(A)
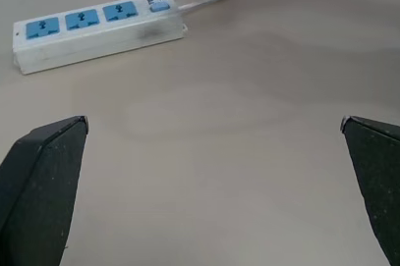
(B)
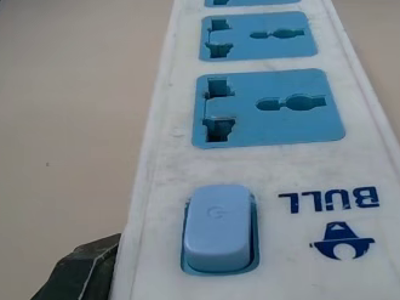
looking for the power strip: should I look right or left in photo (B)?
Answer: right
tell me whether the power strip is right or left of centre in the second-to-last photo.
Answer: left
